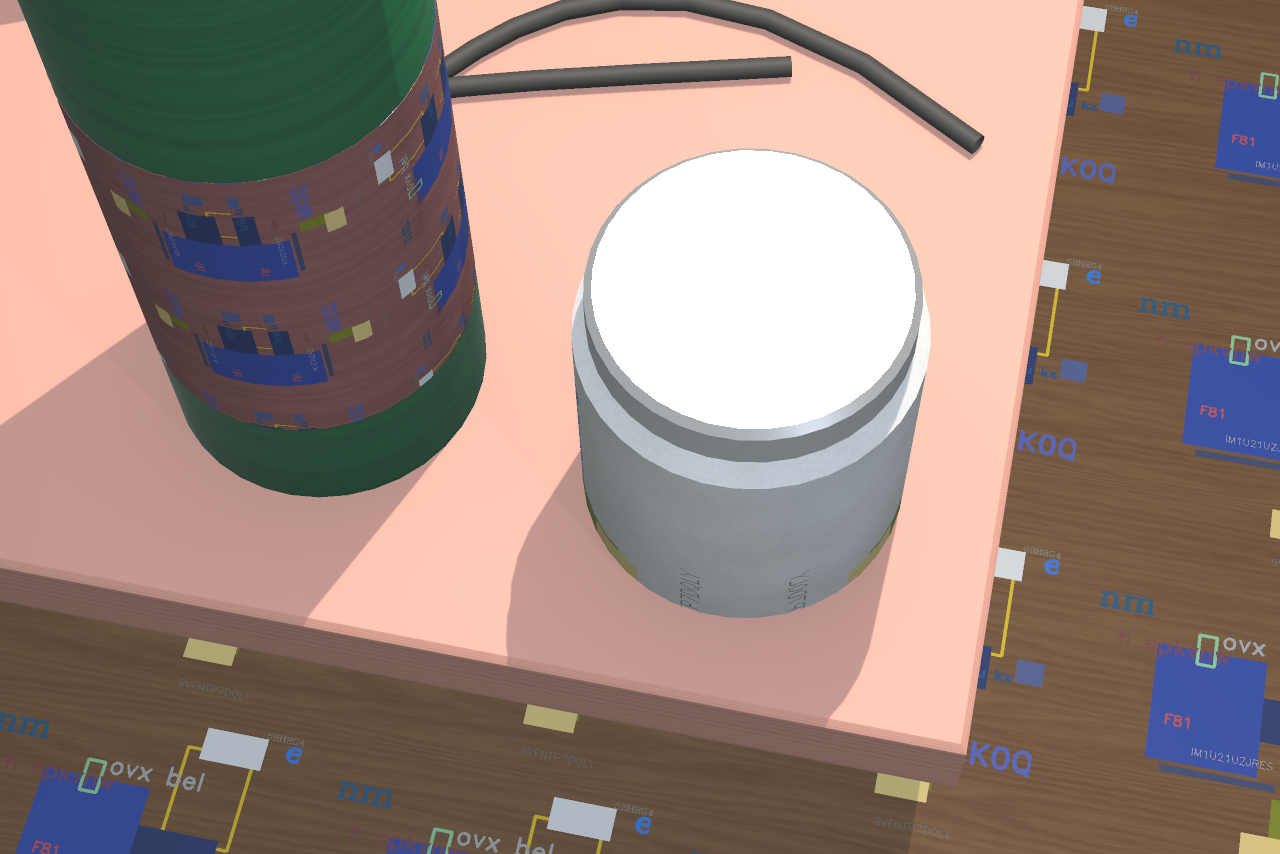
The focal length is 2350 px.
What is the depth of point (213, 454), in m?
0.646
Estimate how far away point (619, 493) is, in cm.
58.4
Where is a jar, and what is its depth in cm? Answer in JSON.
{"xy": [748, 380], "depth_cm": 54.0}
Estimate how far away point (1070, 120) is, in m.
1.530
